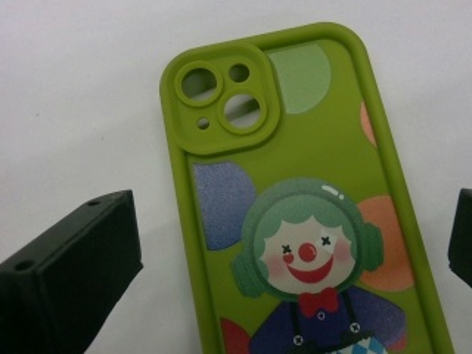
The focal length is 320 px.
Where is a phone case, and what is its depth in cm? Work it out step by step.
Position in the image: (313, 280)
Endpoints: (183, 228), (404, 183)
Apparent size = sqrt((404 - 183)^2 + (228 - 183)^2) = 226 px
Actual size ≈ 7.4 cm
Depth = focal length * actual size / apparent size = 320 * 7.4 / 226 = 10.5 cm
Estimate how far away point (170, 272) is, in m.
0.111
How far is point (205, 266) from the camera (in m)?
0.104
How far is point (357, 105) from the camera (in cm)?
11.2
